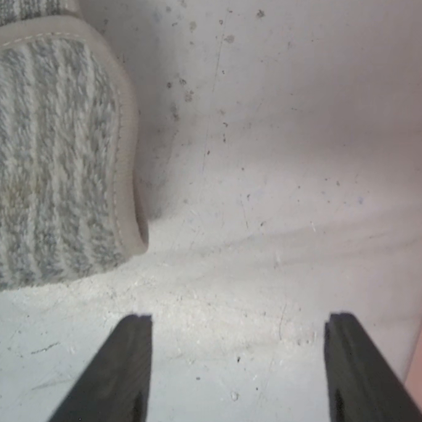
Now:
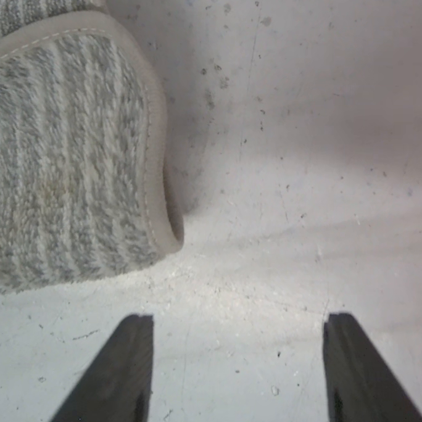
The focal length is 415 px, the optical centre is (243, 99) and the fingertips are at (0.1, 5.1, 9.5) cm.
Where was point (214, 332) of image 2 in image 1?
[175, 340]
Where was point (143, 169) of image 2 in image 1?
[113, 169]
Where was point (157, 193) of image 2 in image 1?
[126, 193]
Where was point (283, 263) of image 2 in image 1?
[243, 270]
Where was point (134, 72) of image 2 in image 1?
[107, 76]
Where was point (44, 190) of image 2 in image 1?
[8, 191]
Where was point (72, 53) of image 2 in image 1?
[44, 57]
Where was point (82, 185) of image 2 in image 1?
[49, 185]
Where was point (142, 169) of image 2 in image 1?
[112, 169]
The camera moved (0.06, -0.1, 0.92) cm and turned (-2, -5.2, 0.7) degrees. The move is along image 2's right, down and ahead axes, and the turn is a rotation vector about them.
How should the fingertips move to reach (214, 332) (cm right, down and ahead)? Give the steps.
Same point in image 1: (175, 340)
Lens distortion: small
Corrected for the turn = (175, 340) rotated by (2, 5.2, -0.7) degrees = (217, 319)
Parallax in y = 319 - 332 = -13 px
Pixels from centre = 319 - 99 = 220 px
Depth = (focal length * move down - pixels from centre * move ahead) / parallax = (415 * (-0.1) - 220 * 0.92) / (-13) = (-41.5 - 202.4) / (-13) = -243.9 / (-13) = 18.8 cm
Right of the camera ~ -1.3 cm
Down from the camera ~ 9.8 cm
From the fingertips = (right, down, depth) - fingertips = (-1.3, 9.8, 18.8) - (0.1, 5.1, 9.5) = (-1.4, 4.7, 9.3) cm
Between the fingers? no
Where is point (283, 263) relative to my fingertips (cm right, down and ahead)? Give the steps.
Same point in image 1: (243, 270)
Lens distortion: small
Corrected for the turn = (243, 270) rotated by (2, 5.2, -0.7) degrees = (283, 254)
Parallax in y = 254 - 263 = -9 px, too small to triangulate
Depth by eye ~ 17.4 cm
Right of the camera ~ 1.7 cm
Down from the camera ~ 6.4 cm
From the fingertips = (right, down, depth) - fingertips = (1.7, 6.4, 17.4) - (0.1, 5.1, 9.5) = (1.6, 1.3, 7.9) cm
Between the fingers? no
